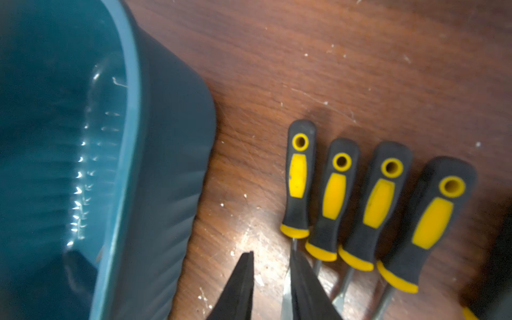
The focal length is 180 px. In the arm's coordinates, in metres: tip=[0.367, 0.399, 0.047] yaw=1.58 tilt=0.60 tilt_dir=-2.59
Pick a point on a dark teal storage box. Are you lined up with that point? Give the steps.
Dark teal storage box: pixel (107, 110)
Spot straight below the gripper: (282, 246)
Error right in the picture: about -0.168 m
Error up in the picture: about 0.099 m
Picture right, in the arm's axes = (cos(yaw), sin(yaw)) = (cos(1.58), sin(1.58)) = (-0.009, 1.000)
Picture up, in the arm's axes = (-sin(yaw), cos(yaw)) = (-1.000, -0.009)
Move = error right * picture right + error up * picture up = -0.168 * (-0.009, 1.000) + 0.099 * (-1.000, -0.009) = (-0.097, -0.169) m
Goal = tip + move = (0.367, 0.399) + (-0.097, -0.169) = (0.270, 0.230) m
Length of the move = sqrt((-0.097)^2 + (-0.169)^2) = 0.195 m
Lined up (within 0.02 m)? 0.195 >= 0.02, so no
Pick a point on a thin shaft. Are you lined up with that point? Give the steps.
Thin shaft: pixel (386, 298)
Spot straight below the gripper: (282, 246)
Error right in the picture: about 0.058 m
Error up in the picture: about -0.018 m
Picture right, in the arm's axes = (cos(yaw), sin(yaw)) = (cos(1.58), sin(1.58)) = (-0.009, 1.000)
Picture up, in the arm's axes = (-sin(yaw), cos(yaw)) = (-1.000, -0.009)
Move = error right * picture right + error up * picture up = 0.058 * (-0.009, 1.000) + (-0.018) * (-1.000, -0.009) = (0.017, 0.058) m
Goal = tip + move = (0.367, 0.399) + (0.017, 0.058) = (0.384, 0.457) m
Length of the move = sqrt(0.017^2 + 0.058^2) = 0.060 m
Lined up (within 0.02 m)? 0.060 >= 0.02, so no
